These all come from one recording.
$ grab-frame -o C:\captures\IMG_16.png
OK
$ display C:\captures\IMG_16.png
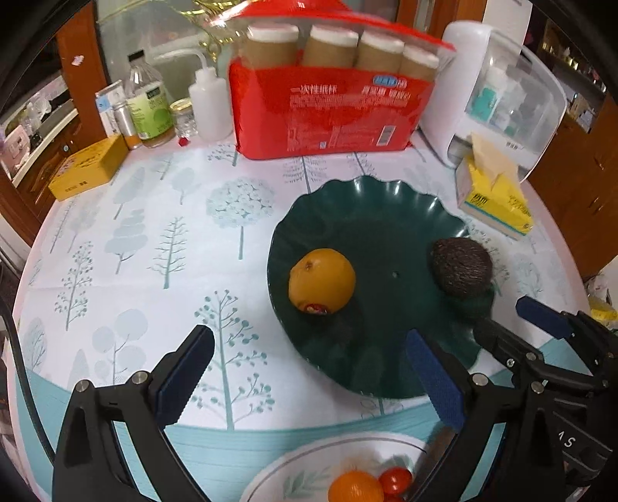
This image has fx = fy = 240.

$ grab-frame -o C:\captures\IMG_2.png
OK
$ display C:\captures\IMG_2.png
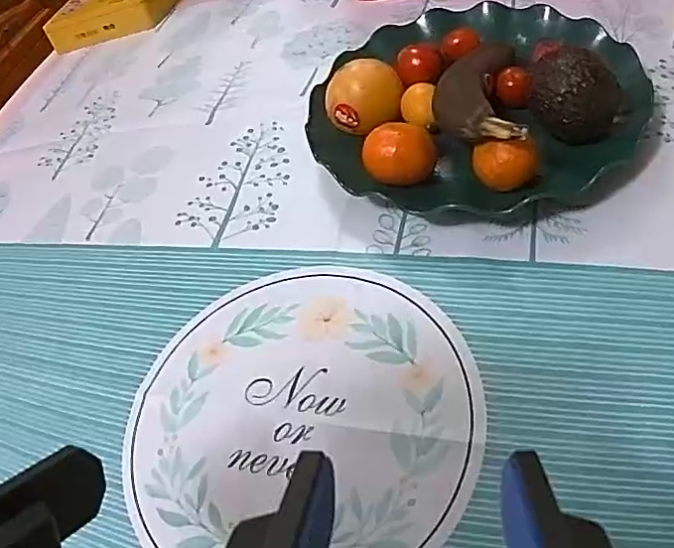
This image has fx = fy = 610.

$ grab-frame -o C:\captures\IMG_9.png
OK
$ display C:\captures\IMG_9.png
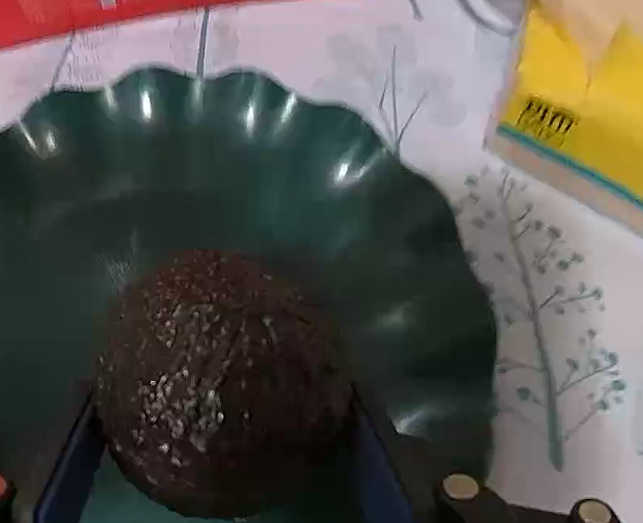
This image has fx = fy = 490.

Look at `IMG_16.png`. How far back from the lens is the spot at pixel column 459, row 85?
about 22.5 cm
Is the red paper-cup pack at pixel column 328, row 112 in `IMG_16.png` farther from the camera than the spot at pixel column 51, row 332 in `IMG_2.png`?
no
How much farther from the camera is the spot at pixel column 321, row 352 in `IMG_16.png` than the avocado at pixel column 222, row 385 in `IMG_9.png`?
8.6 cm
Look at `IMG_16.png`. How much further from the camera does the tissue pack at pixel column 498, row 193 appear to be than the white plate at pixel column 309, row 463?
about 10.6 cm
